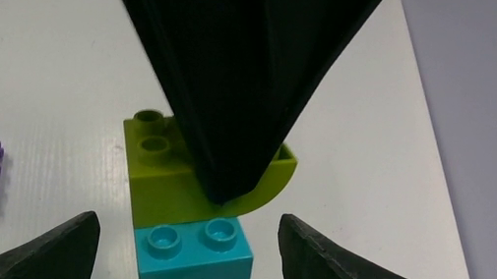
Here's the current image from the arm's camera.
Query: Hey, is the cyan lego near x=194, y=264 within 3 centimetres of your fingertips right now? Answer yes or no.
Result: No
